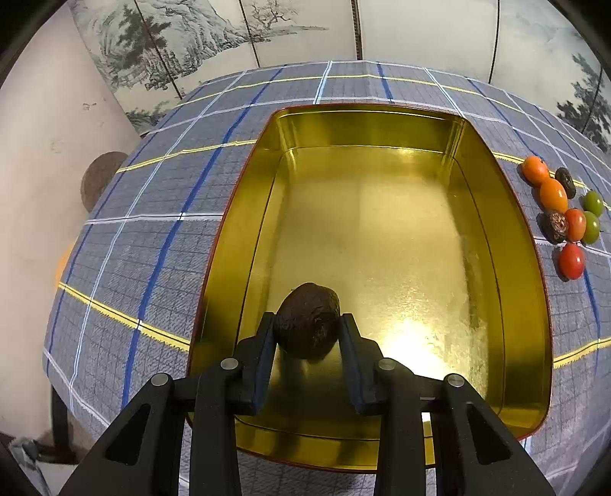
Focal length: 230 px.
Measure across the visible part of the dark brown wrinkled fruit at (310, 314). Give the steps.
Real size ≈ 3.6 cm
Endpoints: (296, 357), (320, 286)
Size in pixels = √((320 − 296)² + (357 − 286)²) = 75 px
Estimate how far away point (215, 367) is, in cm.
7.1
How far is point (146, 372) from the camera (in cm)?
13.3
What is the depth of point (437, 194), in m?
0.168
